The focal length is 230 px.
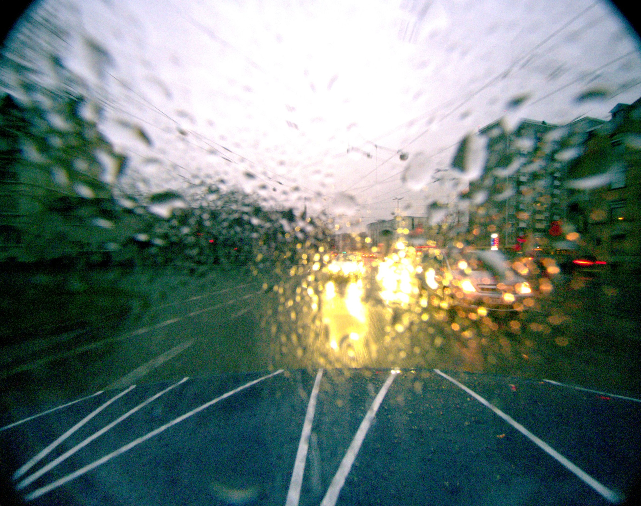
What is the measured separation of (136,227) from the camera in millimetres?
28848

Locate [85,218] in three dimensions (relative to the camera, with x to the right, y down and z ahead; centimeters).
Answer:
(-2781, -433, 2650)

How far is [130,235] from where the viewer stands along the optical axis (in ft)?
90.3

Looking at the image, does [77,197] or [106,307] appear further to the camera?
[77,197]

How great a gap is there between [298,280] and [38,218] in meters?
34.1

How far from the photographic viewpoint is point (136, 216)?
28.8 metres

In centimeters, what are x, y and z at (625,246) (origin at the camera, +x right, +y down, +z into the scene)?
(3138, -92, 2326)

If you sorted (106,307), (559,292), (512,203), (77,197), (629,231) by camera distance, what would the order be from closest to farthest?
(106,307) → (559,292) → (629,231) → (77,197) → (512,203)

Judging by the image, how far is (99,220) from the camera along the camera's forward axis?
26893mm

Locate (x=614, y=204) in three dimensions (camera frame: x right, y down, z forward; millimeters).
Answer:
(31292, -5398, 24066)

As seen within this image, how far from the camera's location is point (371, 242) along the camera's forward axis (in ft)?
201

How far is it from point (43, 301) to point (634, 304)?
731 inches

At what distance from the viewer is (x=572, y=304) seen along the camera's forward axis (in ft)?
23.7

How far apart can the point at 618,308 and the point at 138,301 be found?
603 inches

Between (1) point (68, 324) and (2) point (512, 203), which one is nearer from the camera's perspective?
(1) point (68, 324)

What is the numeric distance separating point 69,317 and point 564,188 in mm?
110865

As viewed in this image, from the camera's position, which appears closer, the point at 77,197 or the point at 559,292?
the point at 559,292

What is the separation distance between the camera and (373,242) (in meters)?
61.0

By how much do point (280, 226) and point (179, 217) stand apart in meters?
13.8

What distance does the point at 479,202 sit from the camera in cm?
7556

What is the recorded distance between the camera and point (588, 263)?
15839 mm

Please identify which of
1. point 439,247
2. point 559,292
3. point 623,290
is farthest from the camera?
point 439,247

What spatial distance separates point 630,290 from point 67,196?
50.1m
